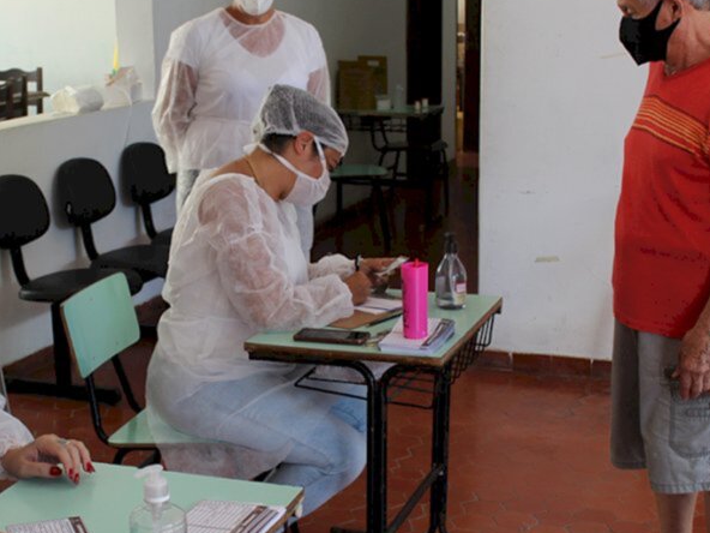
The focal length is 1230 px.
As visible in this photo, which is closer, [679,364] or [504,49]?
[679,364]

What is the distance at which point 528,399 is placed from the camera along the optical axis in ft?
16.6

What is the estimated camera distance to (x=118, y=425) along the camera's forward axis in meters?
4.76

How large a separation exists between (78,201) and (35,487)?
3.38 meters

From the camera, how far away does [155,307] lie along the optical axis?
628cm

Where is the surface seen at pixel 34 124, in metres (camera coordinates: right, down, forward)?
(-1.39, -0.62, 5.30)

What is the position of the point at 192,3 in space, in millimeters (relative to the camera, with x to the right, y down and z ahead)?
(-868, -1406, 6584)

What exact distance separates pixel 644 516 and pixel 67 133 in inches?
121

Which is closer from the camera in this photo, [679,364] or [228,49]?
[679,364]

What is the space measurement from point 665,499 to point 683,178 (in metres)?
0.92

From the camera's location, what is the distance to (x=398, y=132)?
9370 millimetres

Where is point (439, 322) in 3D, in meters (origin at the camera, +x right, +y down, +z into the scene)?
(0.21, 0.14, 3.13)

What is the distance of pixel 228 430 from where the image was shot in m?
3.16

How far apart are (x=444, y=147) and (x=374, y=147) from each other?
0.49m

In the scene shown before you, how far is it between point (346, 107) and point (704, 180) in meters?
5.81

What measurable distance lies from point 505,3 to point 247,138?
1.32 meters

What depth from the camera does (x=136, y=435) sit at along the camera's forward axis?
327 centimetres

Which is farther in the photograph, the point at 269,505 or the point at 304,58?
the point at 304,58

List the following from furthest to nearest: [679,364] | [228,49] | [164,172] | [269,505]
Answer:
1. [164,172]
2. [228,49]
3. [679,364]
4. [269,505]

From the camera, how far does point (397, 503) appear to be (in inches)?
159

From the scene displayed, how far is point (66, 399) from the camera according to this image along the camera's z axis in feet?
16.5

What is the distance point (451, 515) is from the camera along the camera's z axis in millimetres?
3938

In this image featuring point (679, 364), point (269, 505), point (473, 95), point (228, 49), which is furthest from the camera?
point (473, 95)
